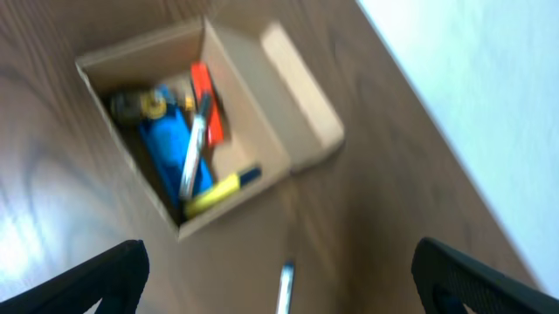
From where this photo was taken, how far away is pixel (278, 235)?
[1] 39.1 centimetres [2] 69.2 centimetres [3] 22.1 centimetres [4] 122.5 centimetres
[1]
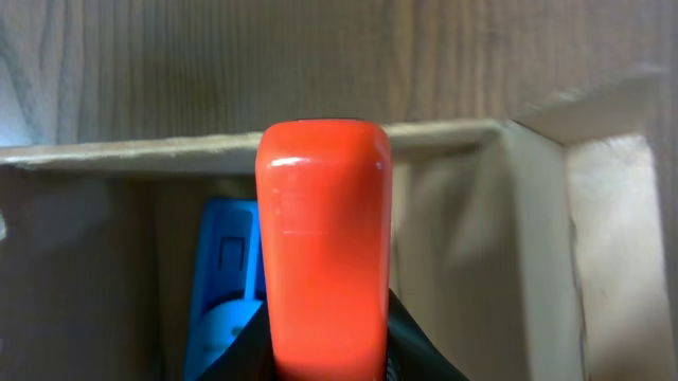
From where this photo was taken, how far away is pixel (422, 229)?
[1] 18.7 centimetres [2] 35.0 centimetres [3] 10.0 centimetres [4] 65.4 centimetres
[1]
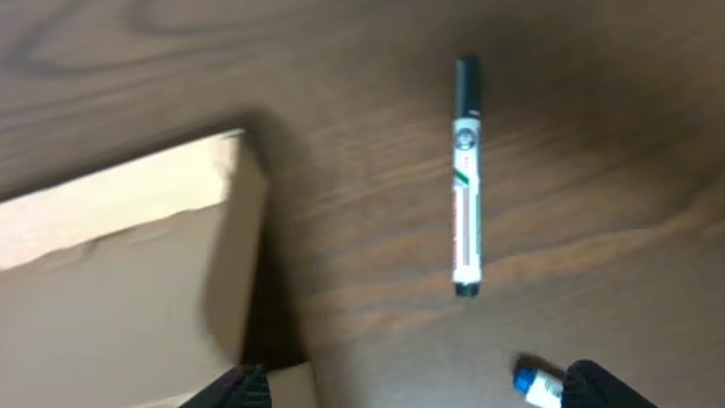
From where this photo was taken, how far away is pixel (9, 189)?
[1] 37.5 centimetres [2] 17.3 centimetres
[1]
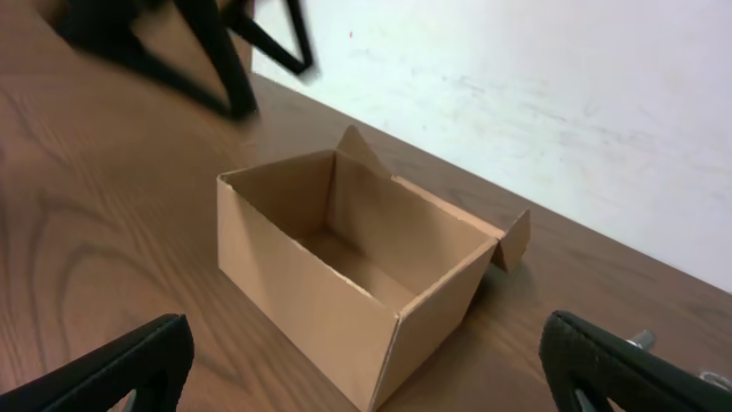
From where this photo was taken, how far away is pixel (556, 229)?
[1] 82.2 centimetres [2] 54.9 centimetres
[2]
